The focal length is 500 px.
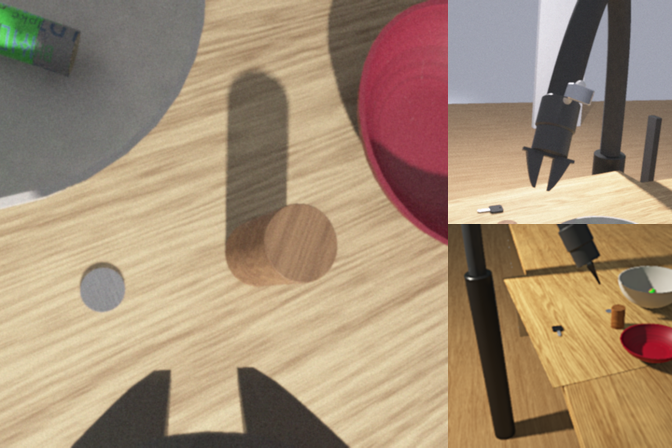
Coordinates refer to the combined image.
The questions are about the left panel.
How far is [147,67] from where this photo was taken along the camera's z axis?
21.7 centimetres

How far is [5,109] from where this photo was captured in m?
0.22

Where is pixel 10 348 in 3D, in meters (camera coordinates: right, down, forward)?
(-0.092, 0.054, 0.215)

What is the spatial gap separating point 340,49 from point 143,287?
17.4cm

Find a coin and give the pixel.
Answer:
[102,290]

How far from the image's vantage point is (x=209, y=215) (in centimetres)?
25.1

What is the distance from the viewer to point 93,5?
0.24m

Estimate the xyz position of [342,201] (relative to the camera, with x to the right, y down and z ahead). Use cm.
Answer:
(6.4, -1.2, 27.6)

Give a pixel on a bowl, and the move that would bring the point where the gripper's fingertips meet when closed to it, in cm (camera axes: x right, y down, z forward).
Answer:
[42,113], offset (-7.7, -9.5, 7.8)

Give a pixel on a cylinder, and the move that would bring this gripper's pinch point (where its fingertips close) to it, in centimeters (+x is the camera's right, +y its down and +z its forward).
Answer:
(283,248), offset (3.0, -3.5, 5.5)

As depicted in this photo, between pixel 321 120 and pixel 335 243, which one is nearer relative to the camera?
pixel 335 243

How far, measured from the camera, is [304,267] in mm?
206

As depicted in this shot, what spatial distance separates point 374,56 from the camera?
25.6cm

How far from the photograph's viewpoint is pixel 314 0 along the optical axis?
0.29 meters

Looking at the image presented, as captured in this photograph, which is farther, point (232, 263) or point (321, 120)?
point (321, 120)

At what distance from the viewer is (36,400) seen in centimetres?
21.5

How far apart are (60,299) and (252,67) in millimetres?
154

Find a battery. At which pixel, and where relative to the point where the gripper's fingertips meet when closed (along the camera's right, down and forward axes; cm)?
(2, 31), offset (-8.6, -12.5, 5.8)

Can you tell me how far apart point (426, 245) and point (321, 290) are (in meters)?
0.07

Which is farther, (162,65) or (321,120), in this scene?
(321,120)

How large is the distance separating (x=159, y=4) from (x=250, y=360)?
0.556 ft
